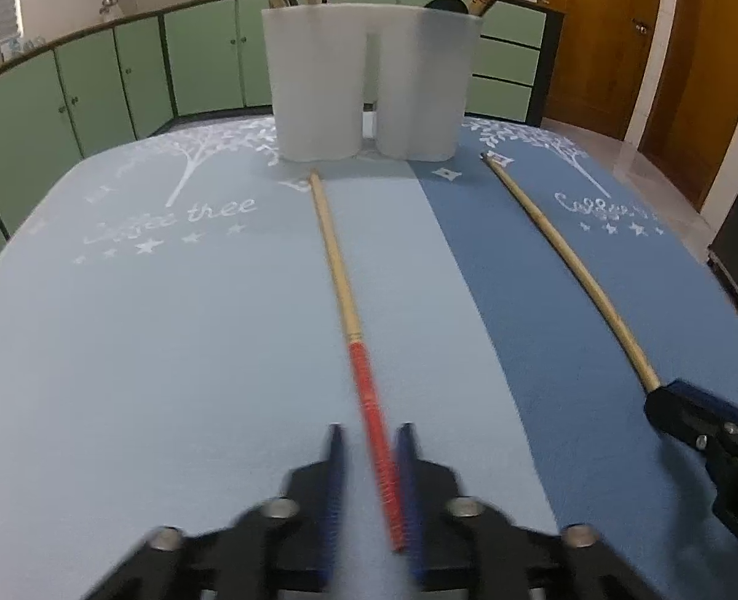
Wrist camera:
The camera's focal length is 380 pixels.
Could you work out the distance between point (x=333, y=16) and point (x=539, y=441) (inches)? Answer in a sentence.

I'd say 10 inches.

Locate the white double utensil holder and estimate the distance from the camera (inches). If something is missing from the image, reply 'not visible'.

(x=319, y=86), 9 inches

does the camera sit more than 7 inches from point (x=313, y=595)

no

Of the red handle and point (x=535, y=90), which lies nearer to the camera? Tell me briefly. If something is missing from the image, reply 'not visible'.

The red handle.

